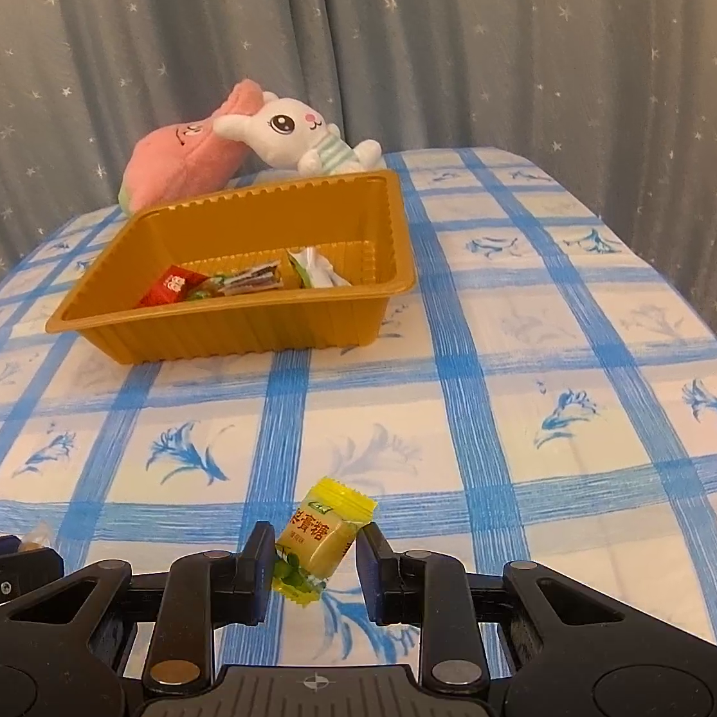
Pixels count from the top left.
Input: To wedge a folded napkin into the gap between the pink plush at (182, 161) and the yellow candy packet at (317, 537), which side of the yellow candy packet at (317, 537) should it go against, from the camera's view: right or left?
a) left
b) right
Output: a)
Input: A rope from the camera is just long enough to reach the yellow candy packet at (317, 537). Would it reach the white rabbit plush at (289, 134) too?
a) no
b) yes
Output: a)
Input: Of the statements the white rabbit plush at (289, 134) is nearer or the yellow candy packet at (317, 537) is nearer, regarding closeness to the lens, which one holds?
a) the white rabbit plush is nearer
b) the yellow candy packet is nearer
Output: b)
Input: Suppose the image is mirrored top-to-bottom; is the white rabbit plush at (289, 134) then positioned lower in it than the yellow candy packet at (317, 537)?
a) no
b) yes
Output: b)
